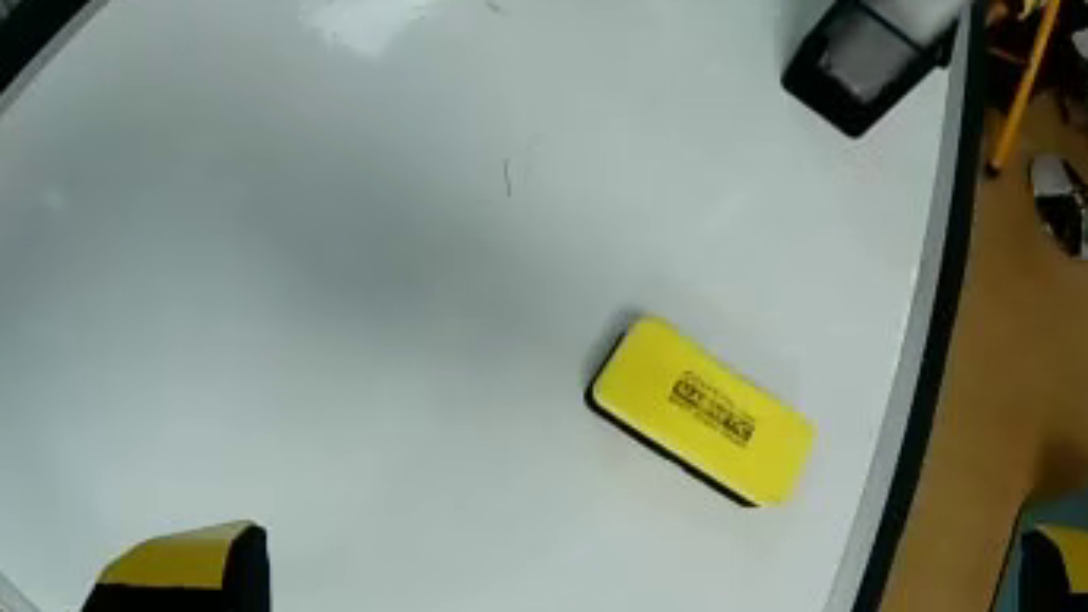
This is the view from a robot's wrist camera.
Could a parallel gripper set to 10 cm close around the eraser at <699, 413>? Write 1 for yes and 0 for no.
Answer: 1
How far off is the eraser at <699, 413> from whoever took this picture?
Answer: 31.5 cm
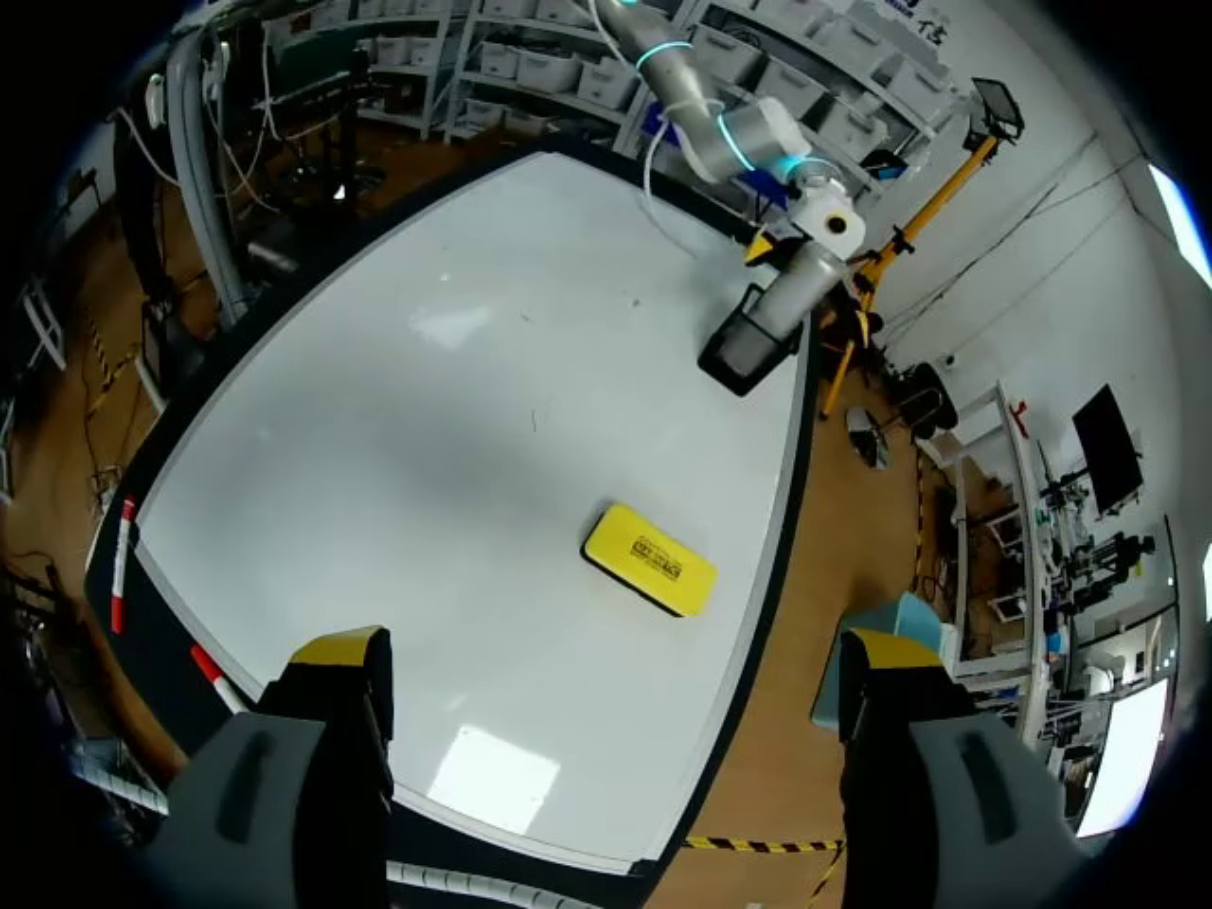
How far off is the eraser at <648, 561> from whoever took this picture?
Answer: 31.5 cm
